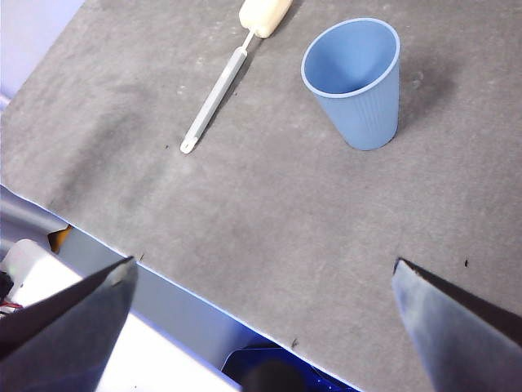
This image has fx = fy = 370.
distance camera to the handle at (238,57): 51.5 centimeters
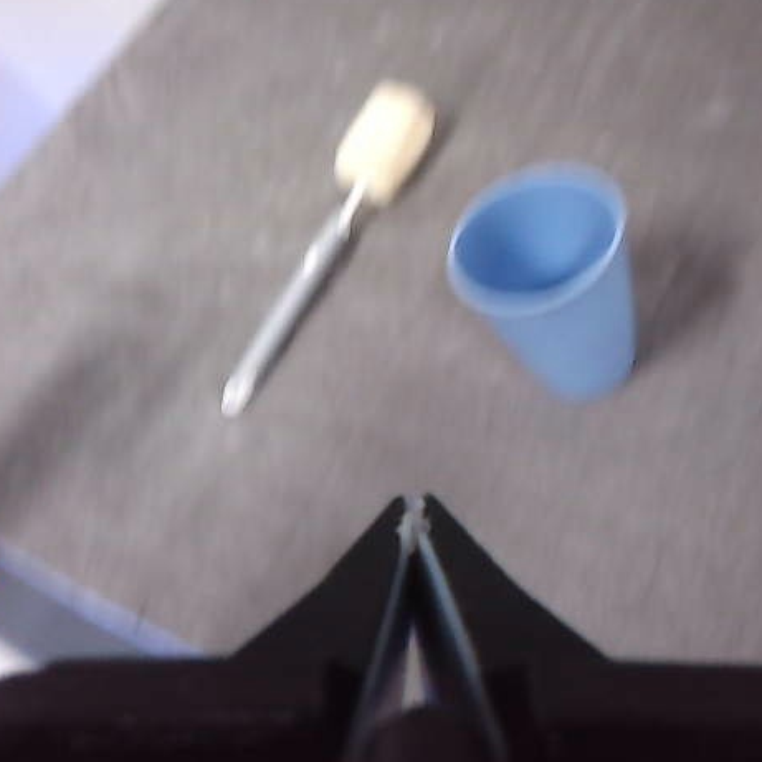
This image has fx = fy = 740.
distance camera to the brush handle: 54.9 centimeters
